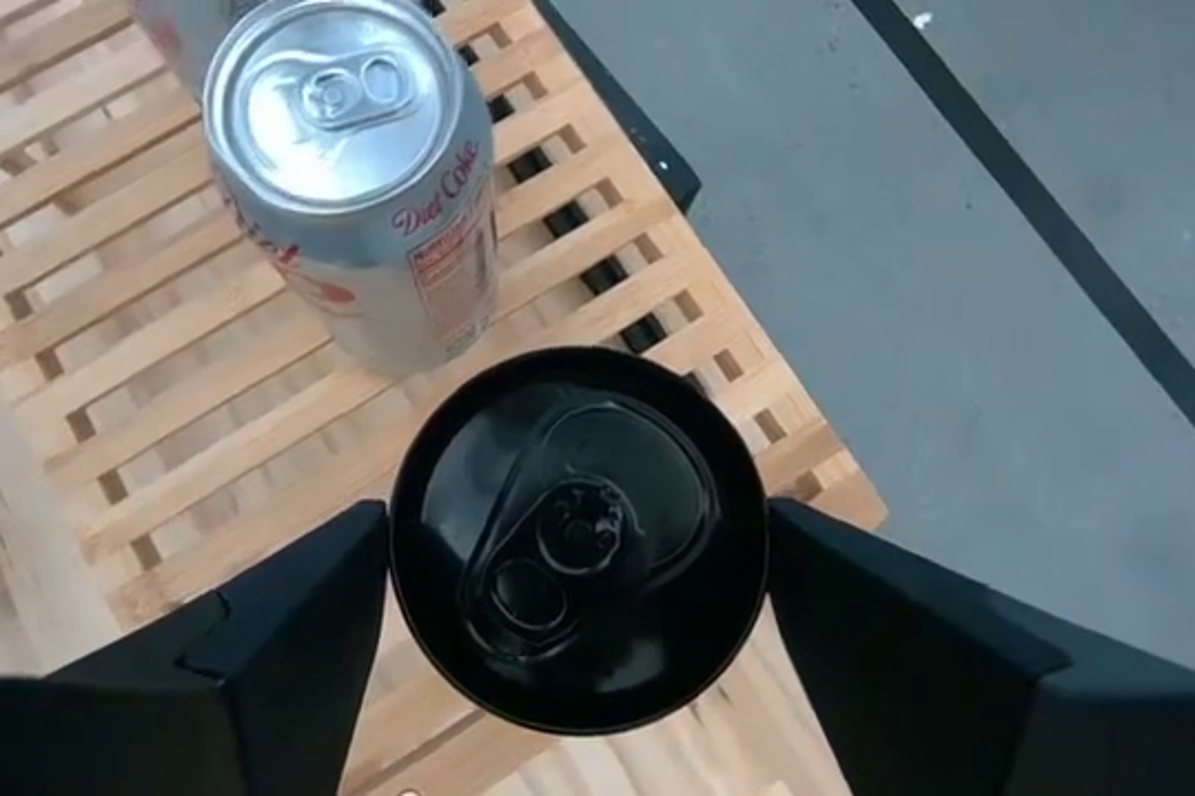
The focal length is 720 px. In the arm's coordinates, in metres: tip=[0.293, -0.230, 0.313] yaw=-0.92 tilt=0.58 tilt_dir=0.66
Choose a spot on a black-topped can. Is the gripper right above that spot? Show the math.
Black-topped can: at (575, 544)
Where the gripper would land: (584, 526)
Error right in the image ≈ -0.002 m
Error up in the image ≈ -0.003 m
Image right, in the arm's axes = (cos(yaw), sin(yaw)) = (cos(-0.92), sin(-0.92)) = (0.606, -0.796)
Image up, in the arm's axes = (-sin(yaw), cos(yaw)) = (0.796, 0.606)
Move = error right × image right + error up × image up = -0.002 × (0.606, -0.796) + (-0.003) × (0.796, 0.606) = (-0.004, 0.000) m
Goal = tip + move = (0.293, -0.230) + (-0.004, 0.000) = (0.289, -0.230) m
Distance to move = √((-0.004)² + 0.000²) = 0.004 m
Lined up (within 0.02 m)? 0.004 < 0.02, so yes
